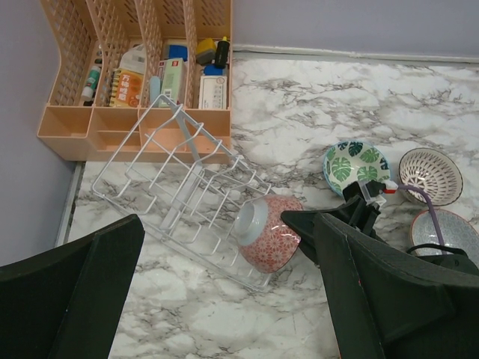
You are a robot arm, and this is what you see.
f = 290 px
Compute the distance along the gripper's forward axis from the finger tips to the dish rack @ (187, 203). Roughly is fine. Answer: 24 centimeters.
In the left-right direction, how far is the dish rack @ (187, 203) from the fingers? Roughly is fine. Answer: 9 centimeters left, more or less.
